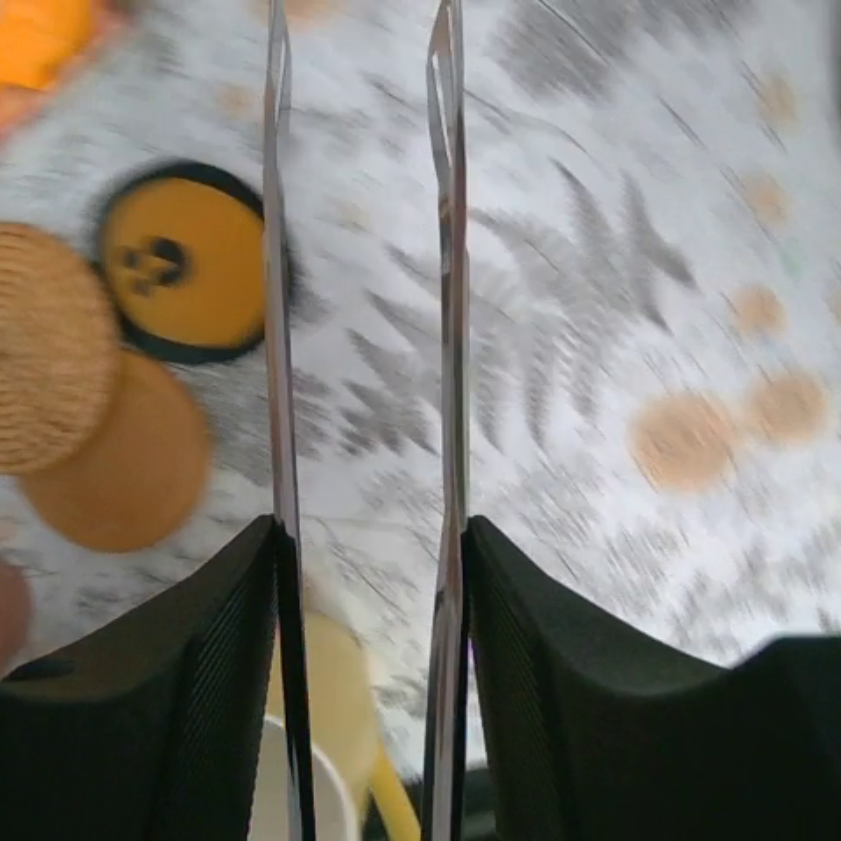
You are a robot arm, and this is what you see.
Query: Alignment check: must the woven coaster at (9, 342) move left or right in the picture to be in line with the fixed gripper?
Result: right
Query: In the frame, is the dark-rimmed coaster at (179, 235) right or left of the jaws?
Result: left
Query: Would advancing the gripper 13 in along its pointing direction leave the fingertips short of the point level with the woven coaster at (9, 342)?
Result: No.
